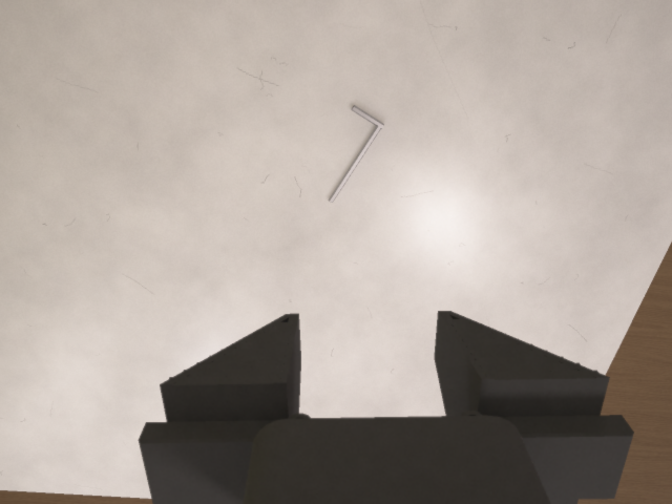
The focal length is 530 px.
Prompt: Which is closest to the camera between point [166, 4] and point [198, 214]?
Response: Point [166, 4]

Prompt: From this vantage point, how far off is point [249, 144]? (Unit: cm)
Response: 32.0 centimeters

Prompt: hey which is further back, point [310, 87] or point [6, 384]
Response: Point [6, 384]

Prompt: Depth to the hex key near [361, 152], please. (Unit: cm)
Response: 32.5 centimeters

Prompt: What is the distance between the camera and point [27, 89]? (Unit: cm)
Response: 29.5 centimeters

Prompt: Distance of point [618, 221] from the lens? (Unit: cm)
Response: 36.5 centimeters

Prompt: So how far is point [27, 89] from the hex key near [361, 152]? (Unit: cm)
Response: 19.4 centimeters

